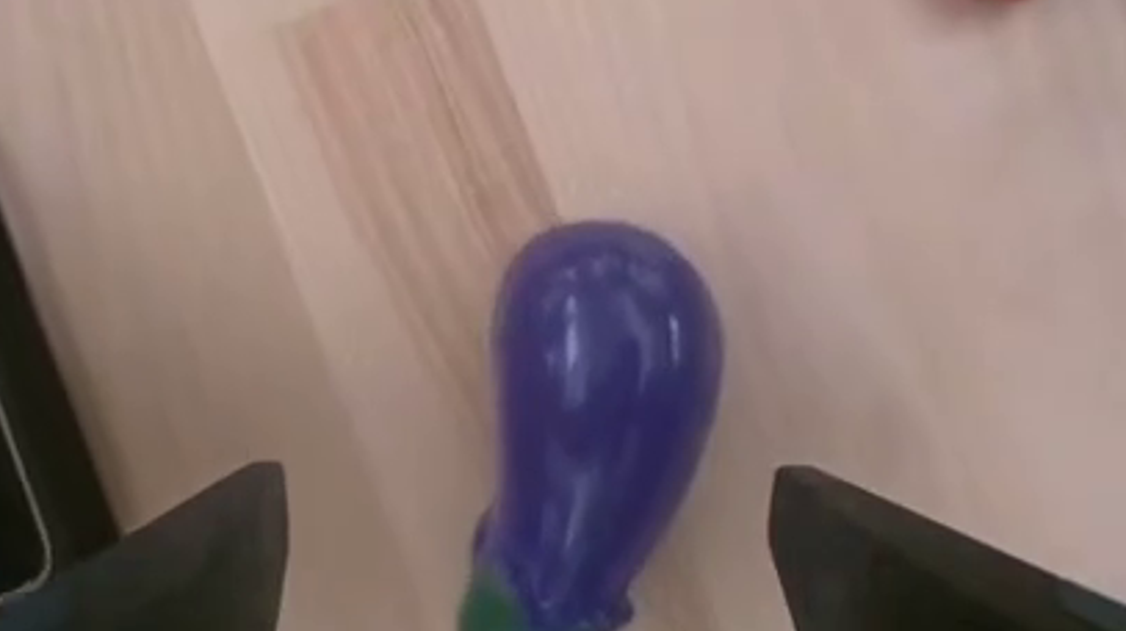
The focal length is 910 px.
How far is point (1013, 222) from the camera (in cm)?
14.9
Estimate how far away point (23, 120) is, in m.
0.176
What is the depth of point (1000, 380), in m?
0.150
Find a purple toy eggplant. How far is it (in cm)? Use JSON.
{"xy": [607, 322], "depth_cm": 12.8}
